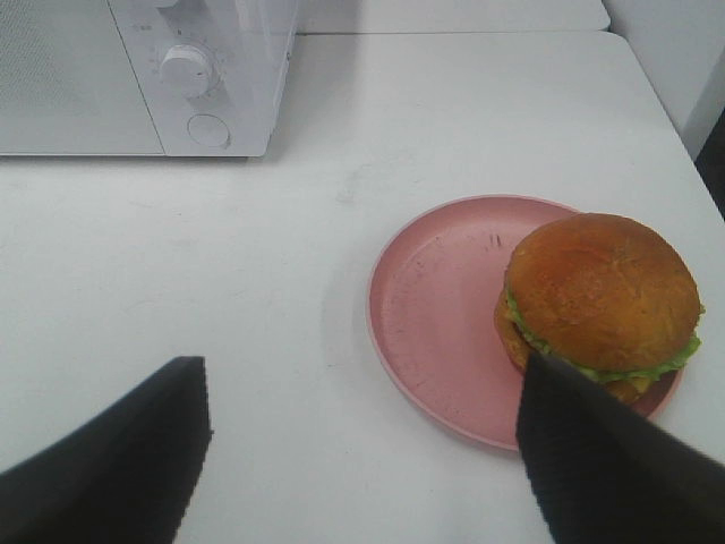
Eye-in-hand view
Please verify whether the lens is less than 29cm from the pink plate at <443, 307>. No.
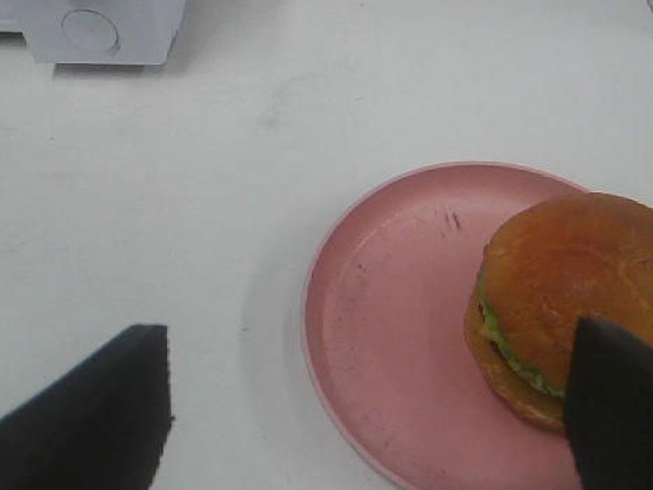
Please verify whether the lens is less than 30cm from the point at <261, 372>. No.
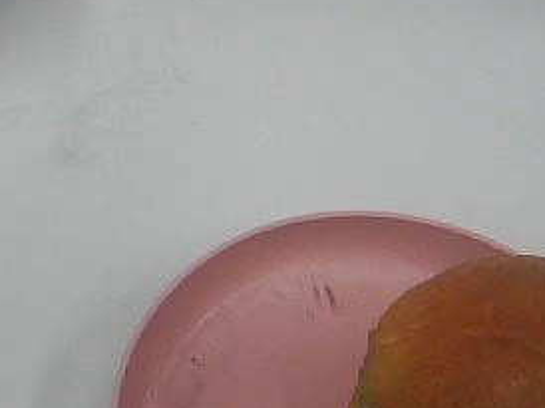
Please verify whether the lens is less than 40cm from the point at <524, 146>. No.
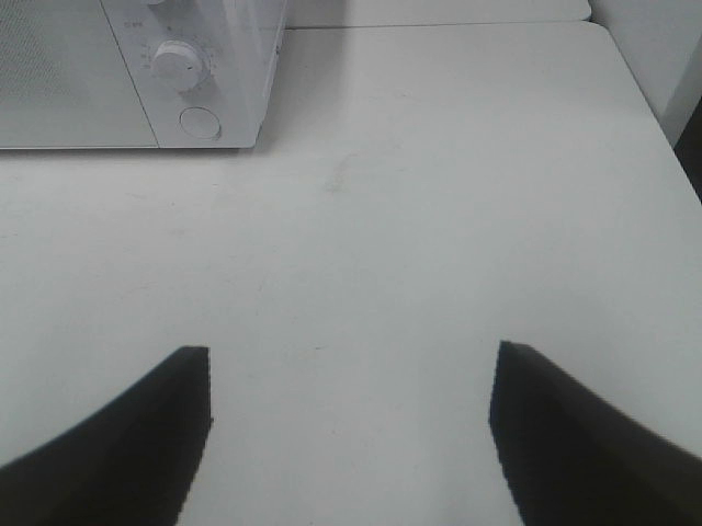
Please verify whether the lens is less than 40cm from the point at <223, 101>. No.
